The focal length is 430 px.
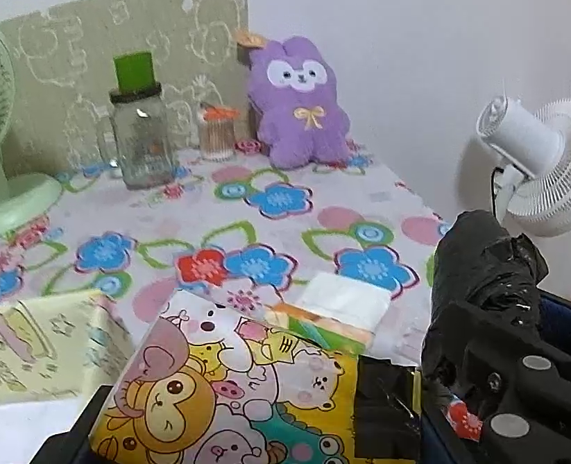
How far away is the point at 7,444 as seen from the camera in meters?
0.226

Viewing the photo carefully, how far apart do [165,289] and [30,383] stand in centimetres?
16.5

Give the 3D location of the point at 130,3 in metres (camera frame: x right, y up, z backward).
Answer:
(-0.233, 0.365, -0.570)

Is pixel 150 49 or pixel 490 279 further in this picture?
pixel 150 49

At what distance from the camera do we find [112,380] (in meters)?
0.199

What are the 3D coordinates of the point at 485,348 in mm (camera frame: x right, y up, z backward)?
(51, -28, -98)

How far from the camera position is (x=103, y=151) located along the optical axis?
676 mm

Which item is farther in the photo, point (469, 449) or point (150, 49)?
point (150, 49)

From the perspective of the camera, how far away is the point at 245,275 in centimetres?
40.6

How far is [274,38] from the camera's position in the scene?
0.661 m

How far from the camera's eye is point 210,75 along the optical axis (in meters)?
0.666

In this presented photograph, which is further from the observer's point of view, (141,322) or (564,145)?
(564,145)

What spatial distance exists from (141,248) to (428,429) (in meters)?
0.412

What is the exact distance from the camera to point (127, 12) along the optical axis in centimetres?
57.6

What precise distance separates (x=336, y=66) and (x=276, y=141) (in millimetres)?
220

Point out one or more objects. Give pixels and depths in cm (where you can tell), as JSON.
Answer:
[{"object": "glass jar", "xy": [142, 137]}, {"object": "purple plush", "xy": [300, 99], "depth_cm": 60.0}, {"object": "white fan", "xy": [544, 165], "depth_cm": 68.6}, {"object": "counter", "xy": [312, 238], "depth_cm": 45.9}, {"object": "green patterned board", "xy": [193, 50], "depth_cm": 63.7}, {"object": "yellow tissue pack", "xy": [257, 411], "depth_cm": 9.0}]

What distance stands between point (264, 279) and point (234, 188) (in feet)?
0.665

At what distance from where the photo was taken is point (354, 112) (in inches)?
30.13
